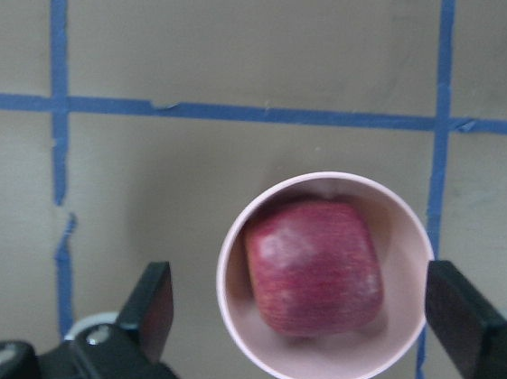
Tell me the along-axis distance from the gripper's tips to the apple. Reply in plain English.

0.054 m along the approach axis.

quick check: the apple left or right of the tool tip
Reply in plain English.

right

